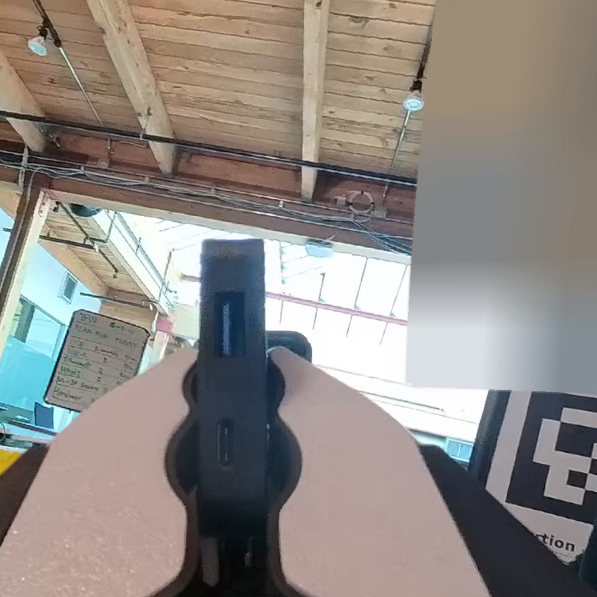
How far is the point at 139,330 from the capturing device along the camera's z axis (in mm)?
1743

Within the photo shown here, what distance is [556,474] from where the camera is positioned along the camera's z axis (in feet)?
2.120

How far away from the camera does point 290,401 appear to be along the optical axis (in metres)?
0.103

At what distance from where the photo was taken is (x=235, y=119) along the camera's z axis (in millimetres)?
4519

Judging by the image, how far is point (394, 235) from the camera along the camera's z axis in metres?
4.769

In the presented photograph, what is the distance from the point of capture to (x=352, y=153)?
465.7 centimetres
